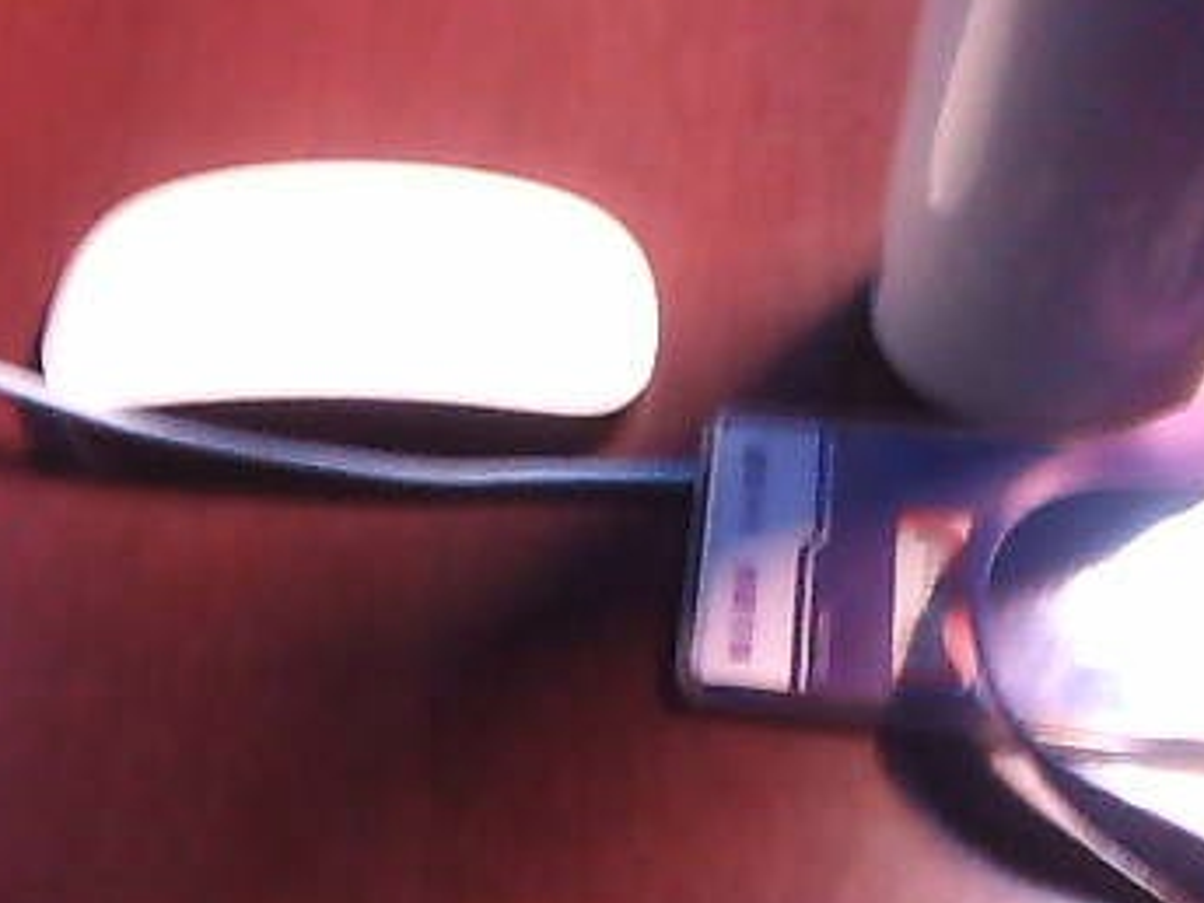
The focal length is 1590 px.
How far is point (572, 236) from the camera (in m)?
0.310
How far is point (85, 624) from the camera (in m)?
0.265
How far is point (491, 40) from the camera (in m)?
0.364
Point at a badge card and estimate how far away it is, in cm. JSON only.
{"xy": [803, 607], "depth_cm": 26.3}
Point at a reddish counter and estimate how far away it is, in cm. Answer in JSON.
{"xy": [253, 852], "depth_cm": 24.0}
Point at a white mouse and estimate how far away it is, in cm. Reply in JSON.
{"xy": [351, 292], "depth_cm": 29.6}
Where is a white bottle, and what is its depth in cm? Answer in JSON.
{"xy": [1132, 82], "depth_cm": 23.2}
